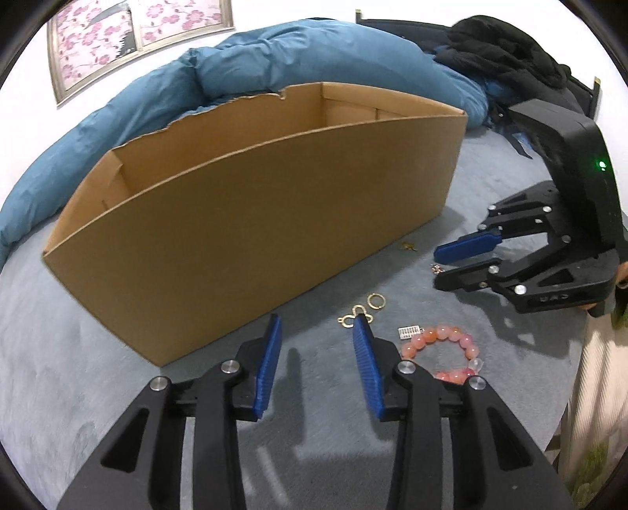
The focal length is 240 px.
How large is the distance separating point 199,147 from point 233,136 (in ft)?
0.146

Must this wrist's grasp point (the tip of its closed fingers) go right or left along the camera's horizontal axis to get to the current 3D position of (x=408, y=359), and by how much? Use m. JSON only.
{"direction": "right", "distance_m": 0.057}

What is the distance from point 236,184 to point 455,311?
0.158 m

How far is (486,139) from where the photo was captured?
424mm

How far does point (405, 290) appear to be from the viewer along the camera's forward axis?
0.544 ft

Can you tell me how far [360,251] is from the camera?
0.175 metres

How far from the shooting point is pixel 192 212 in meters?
0.085

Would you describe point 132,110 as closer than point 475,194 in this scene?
No

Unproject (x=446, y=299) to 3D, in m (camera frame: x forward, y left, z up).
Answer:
(0.156, -0.097, -0.026)

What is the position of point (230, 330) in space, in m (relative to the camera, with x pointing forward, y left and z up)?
(0.148, 0.054, -0.043)

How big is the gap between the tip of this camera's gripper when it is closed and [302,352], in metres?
0.022

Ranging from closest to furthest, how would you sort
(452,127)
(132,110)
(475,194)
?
(452,127)
(475,194)
(132,110)

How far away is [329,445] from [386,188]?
6.03 inches

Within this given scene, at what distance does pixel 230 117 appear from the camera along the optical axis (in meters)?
0.238

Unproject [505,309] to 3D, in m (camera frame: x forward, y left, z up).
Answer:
(0.143, -0.150, -0.035)

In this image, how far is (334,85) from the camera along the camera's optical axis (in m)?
0.248

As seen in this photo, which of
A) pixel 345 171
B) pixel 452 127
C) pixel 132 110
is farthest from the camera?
pixel 132 110

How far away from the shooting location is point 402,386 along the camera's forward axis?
7.1 centimetres

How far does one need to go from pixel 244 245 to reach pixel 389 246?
0.128 meters

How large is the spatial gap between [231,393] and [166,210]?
6.9cm

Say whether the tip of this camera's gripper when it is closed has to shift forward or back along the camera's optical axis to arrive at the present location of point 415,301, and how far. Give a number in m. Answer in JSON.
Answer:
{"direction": "forward", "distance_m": 0.028}

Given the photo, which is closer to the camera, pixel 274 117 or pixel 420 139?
pixel 420 139

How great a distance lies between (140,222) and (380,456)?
6.07 inches

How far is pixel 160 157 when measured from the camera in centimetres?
21.8

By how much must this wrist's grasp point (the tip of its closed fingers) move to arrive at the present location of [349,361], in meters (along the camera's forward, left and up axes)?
(0.003, -0.022, -0.023)

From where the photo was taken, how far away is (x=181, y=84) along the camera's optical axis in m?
0.369
